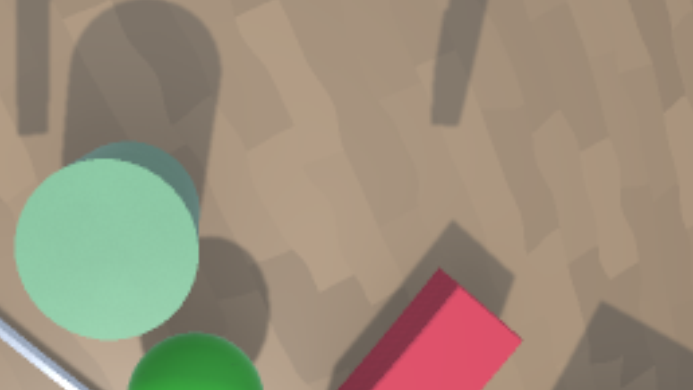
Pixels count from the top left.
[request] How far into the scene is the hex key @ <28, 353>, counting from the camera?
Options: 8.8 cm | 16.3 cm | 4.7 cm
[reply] 16.3 cm
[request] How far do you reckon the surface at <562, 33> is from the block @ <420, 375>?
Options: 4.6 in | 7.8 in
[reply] 4.6 in
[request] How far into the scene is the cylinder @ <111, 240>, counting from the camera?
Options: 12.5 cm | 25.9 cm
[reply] 12.5 cm
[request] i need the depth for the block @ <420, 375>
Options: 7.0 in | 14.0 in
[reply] 7.0 in
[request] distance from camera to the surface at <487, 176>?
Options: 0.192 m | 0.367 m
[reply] 0.192 m
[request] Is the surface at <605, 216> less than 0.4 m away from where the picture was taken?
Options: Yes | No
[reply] Yes
